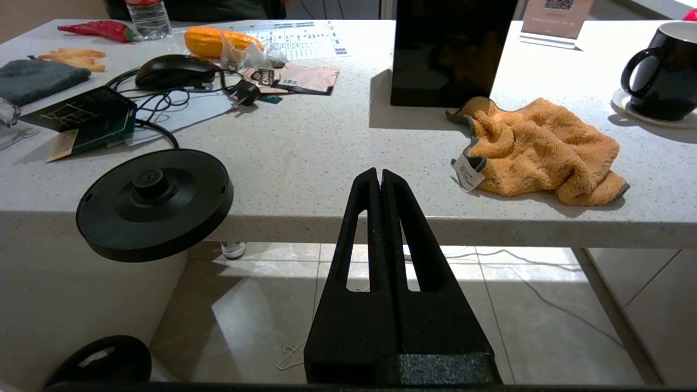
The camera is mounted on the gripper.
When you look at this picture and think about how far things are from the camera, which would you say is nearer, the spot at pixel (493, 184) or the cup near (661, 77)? The spot at pixel (493, 184).
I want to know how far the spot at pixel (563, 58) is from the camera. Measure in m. Approx. 0.623 m.
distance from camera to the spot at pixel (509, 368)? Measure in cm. Approx. 104.2 cm.
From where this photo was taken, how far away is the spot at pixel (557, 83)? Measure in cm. Approx. 55.0 cm.
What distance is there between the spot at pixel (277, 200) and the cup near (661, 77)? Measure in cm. Approx. 48.1 cm.
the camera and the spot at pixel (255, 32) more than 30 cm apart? Yes.
